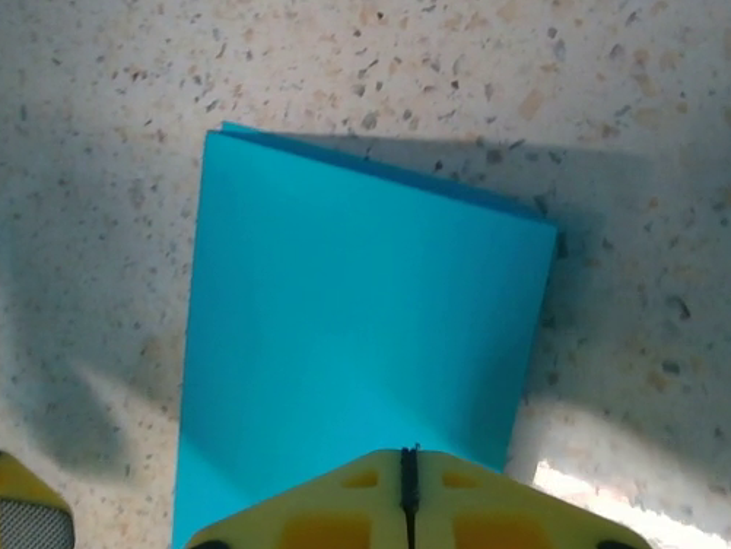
1. Which is the far one, the paper at pixel (x=358, y=320) or the surface at (x=727, y=75)?
the paper at pixel (x=358, y=320)
2. What's nearer the camera in this picture, the surface at (x=349, y=305) or the surface at (x=25, y=183)?
the surface at (x=349, y=305)
3. Straight-line distance, the surface at (x=366, y=354) to the paper at pixel (x=358, y=320) in meters?
0.007 m
4. Looking at this photo, what's the depth of the surface at (x=453, y=129) in meters?
0.110 m
5. Determine whether the surface at (x=366, y=354) or the surface at (x=41, y=89) is closer to the camera.
the surface at (x=366, y=354)
6. Taking depth into account, what's the distance between the surface at (x=453, y=129) and the surface at (x=41, y=89) in meters?
0.149 m
7. How far does the surface at (x=25, y=183) sit from the surface at (x=727, y=75) in meters?
0.212 m
